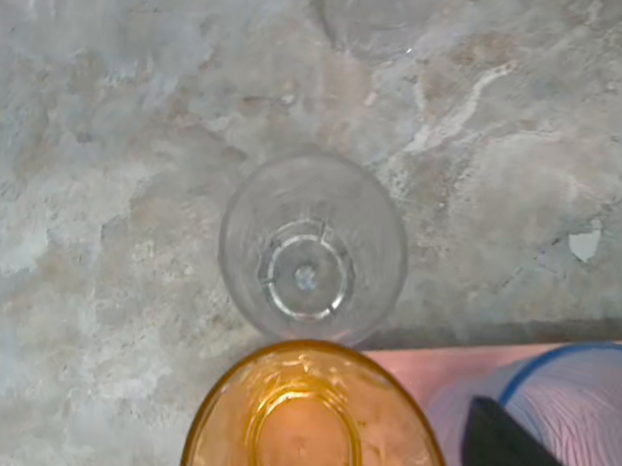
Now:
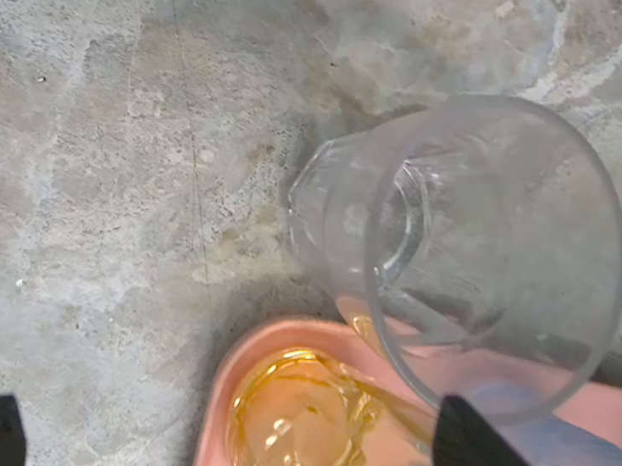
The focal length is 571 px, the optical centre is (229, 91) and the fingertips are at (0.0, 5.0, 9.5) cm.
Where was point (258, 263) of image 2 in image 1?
[242, 333]
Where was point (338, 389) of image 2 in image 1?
[323, 411]
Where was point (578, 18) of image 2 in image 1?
[431, 82]
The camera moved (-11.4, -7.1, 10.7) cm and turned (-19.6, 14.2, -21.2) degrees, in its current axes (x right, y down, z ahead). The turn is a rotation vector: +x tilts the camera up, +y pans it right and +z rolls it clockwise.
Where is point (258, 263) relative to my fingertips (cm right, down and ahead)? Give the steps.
Same point in image 1: (242, 333)
Lens distortion: small
With the camera's turn undone = (242, 333) rotated by (19.6, -14.2, 21.2) degrees = (54, 96)
Parallax in x = 54 - 258 = -204 px
Pixels from centre = 54 - 229 = -175 px
Depth = (focal length * move right - pixels from centre * move ahead) / parallax = (571 * (-11.4) - (-175) * 10.7) / (-204) = (-6509.4 - (-1872.5)) / (-204) = -4636.9 / (-204) = 22.7 cm
Right of the camera ≈ 1.1 cm
Down from the camera ≈ 6.4 cm
From the fingertips = (right, down, depth) - fingertips = (1.1, 6.4, 22.7) - (0.0, 5.0, 9.5) = (1.1, 1.4, 13.2) cm
If I closed now, would that point be between the fingertips? no
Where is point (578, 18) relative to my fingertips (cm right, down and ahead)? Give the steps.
Same point in image 1: (431, 82)
Lens distortion: small
With the camera's turn undone = (431, 82) rotated by (19.6, -14.2, 21.2) degrees = (315, -63)
Parallax in x = 315 - 578 = -263 px
Pixels from centre = 315 - 229 = 86 px
Depth = (focal length * move right - pixels from centre * move ahead) / parallax = (571 * (-11.4) - 86 * 10.7) / (-263) = (-6509.4 - 920.2) / (-263) = -7429.6 / (-263) = 28.2 cm
Right of the camera ≈ 17.2 cm
Down from the camera ≈ -3.4 cm
From the fingertips = (right, down, depth) - fingertips = (17.2, -3.4, 28.2) - (0.0, 5.0, 9.5) = (17.2, -8.4, 18.7) cm
If I closed now, would that point be between the fingertips? no
